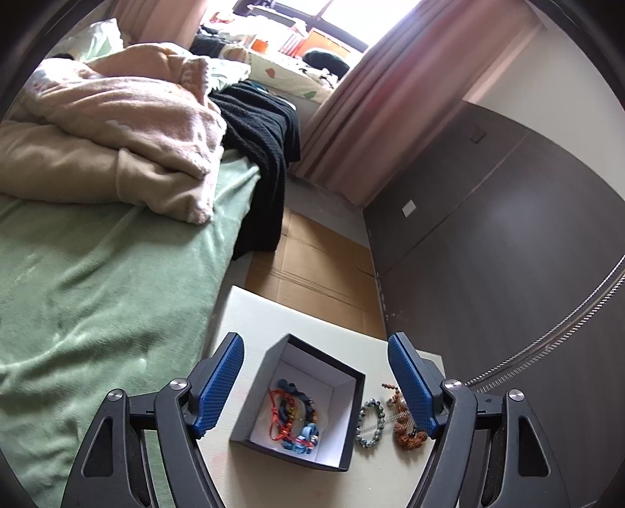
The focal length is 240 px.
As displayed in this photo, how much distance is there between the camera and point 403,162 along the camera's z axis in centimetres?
137.8

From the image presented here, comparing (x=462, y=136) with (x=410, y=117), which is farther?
(x=410, y=117)

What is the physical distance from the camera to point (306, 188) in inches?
60.19

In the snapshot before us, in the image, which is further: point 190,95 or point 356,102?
point 356,102

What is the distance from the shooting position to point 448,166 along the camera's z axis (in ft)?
3.513

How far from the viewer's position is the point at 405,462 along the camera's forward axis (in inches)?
9.82

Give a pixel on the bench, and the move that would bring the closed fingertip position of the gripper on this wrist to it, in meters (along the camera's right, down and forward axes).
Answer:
(289, 324), offset (-0.032, 0.034, 0.175)

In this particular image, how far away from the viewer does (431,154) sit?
4.018 feet

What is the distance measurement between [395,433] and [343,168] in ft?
4.854

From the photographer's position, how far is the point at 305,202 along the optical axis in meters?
1.416

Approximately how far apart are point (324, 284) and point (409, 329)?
1.414 feet

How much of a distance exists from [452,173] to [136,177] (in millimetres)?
1302

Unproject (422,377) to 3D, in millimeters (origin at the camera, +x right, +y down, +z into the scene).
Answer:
(41, 41, 79)

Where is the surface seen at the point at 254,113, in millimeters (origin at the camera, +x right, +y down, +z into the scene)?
(-213, -561, 701)

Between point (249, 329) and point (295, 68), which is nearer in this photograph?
point (249, 329)

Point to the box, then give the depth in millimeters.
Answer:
(352, 422), 208 millimeters

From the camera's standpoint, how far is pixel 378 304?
46.78 inches

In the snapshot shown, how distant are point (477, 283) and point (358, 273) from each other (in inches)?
25.02

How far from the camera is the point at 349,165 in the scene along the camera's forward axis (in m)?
1.434
